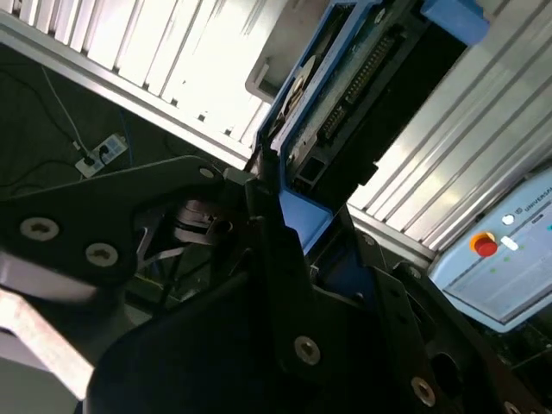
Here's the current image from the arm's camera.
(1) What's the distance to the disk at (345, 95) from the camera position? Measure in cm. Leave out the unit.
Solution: 11.1
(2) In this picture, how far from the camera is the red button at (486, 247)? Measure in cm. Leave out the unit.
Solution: 50.7
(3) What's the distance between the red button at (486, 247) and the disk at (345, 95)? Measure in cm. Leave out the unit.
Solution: 50.3
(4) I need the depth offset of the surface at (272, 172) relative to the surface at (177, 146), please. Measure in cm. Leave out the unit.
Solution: -121.1
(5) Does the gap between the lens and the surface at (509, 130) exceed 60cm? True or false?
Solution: False.
